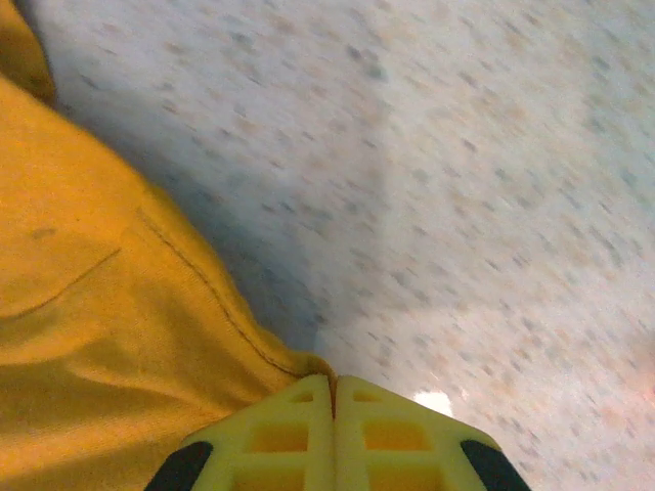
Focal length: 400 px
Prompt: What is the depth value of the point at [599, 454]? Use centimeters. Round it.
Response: 12 centimeters.

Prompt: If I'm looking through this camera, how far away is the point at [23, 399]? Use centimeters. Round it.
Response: 12 centimeters.

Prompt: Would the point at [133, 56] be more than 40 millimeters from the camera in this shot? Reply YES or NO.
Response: YES.

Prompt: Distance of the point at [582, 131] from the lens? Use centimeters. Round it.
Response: 11 centimeters.

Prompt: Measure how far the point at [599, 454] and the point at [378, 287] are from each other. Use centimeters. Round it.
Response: 9 centimeters.

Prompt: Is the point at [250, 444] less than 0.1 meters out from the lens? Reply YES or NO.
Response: YES.

